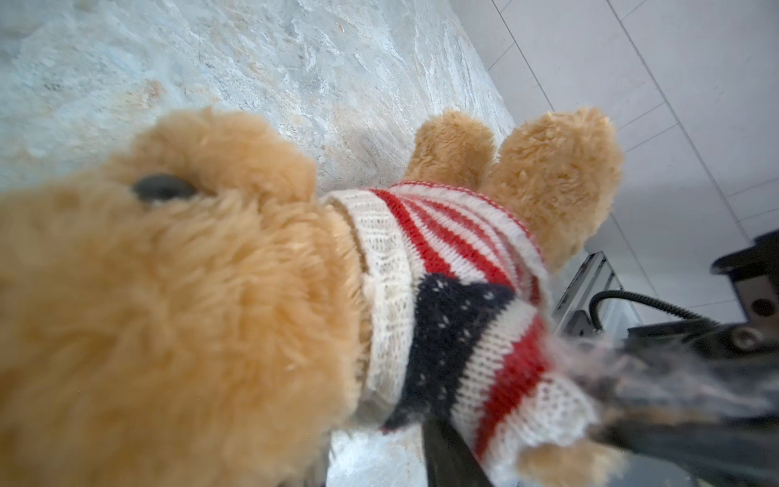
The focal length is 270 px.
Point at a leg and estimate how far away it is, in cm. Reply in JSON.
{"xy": [556, 175], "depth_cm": 13.3}
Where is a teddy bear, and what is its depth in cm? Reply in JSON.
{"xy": [390, 305], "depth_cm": 8.0}
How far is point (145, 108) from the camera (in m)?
0.172
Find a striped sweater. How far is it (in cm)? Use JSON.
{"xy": [455, 278], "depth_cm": 8.8}
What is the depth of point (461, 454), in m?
0.066
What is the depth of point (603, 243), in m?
0.524
